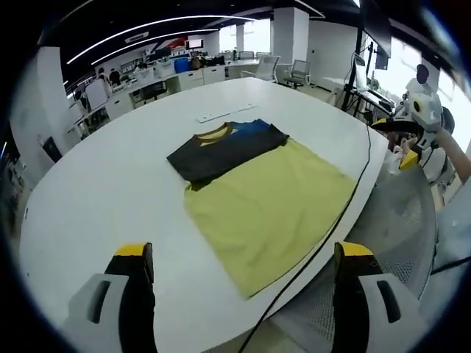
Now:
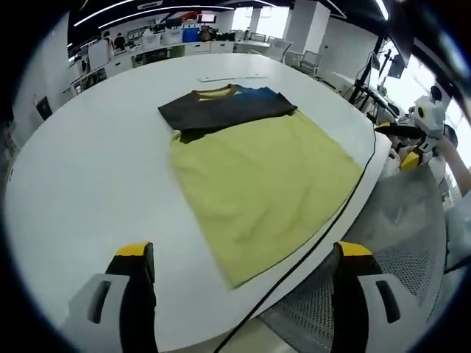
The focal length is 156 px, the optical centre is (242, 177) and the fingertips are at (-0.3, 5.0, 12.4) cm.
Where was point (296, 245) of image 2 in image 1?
[296, 261]
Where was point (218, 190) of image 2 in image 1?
[229, 228]
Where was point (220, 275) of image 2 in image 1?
[237, 289]
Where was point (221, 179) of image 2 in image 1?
[230, 219]
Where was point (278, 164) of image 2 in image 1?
[275, 197]
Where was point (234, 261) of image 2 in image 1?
[246, 278]
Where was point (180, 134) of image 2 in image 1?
[191, 184]
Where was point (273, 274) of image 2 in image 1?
[280, 283]
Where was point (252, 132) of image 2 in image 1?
[251, 170]
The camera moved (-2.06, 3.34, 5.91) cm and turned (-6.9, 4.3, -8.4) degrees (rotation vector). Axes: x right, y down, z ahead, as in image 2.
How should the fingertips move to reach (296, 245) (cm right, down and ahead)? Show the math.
Match in image 1: (296, 261)
Lens distortion: significant, but it mostly cancels in the depth
Without the rotation = (296, 261) rotated by (6.9, -4.3, 8.4) degrees = (270, 242)
Disparity in x = 270 − 296 = -26 px
Pixels from centre = 270 − 242 = 28 px
Depth = (focal length × move right − pixels from centre × move ahead) ÷ disparity = (156 × (-2.06) − 28 × 5.91) ÷ (-26) = (-321.36 − 165.48) ÷ (-26) = -486.84 ÷ (-26) = 18.7 cm
Right of the camera ≈ 7.4 cm
Down from the camera ≈ 9.2 cm
Offset = (right, down, depth) − fingertips = (7.4, 9.2, 18.7) − (-0.3, 5.0, 12.4) = (7.7, 4.2, 6.3) cm
Between the fingers? no
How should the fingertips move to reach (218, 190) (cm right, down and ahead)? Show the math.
Match in image 1: (229, 228)
Lens distortion: too large to triangulate
Estimated depth ≈ 21.2 cm
Right of the camera = (x − centre x) × depth ÷ focal length = (218 − 242) × 21.2 ÷ 156 = -3.3 cm
Down from the camera = (y − centre y) × depth ÷ focal length = (190 − 177) × 21.2 ÷ 156 = 1.8 cm
Offset = (right, down, depth) − fingertips = (-3.3, 1.8, 21.2) − (-0.3, 5.0, 12.4) = (-3.0, -3.2, 8.8) cm
Between the fingers? no
